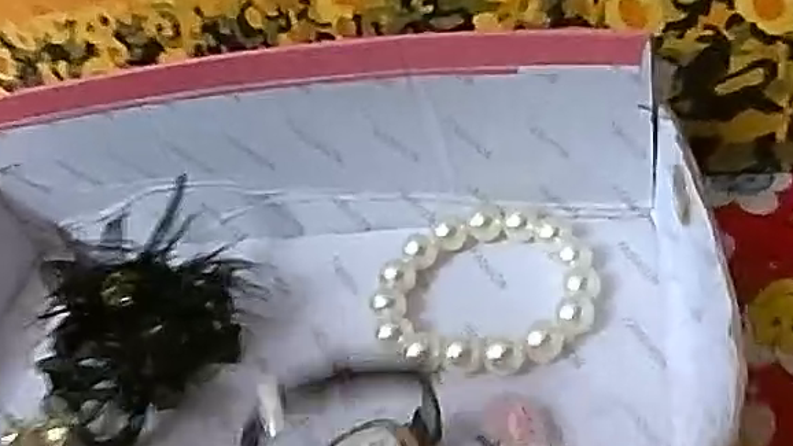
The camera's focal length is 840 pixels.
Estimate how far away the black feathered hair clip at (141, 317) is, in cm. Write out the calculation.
Real size ≈ 7.7 cm
Edges: (48, 385), (226, 256)
Apparent size = √((226 - 48)² + (385 - 256)²) = 220 px
Distance = focal length × real size / apparent size = 840 × 7.7 / 220 = 29.4 cm
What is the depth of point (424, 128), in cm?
28.2
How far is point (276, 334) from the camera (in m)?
0.299
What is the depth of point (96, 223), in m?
0.353
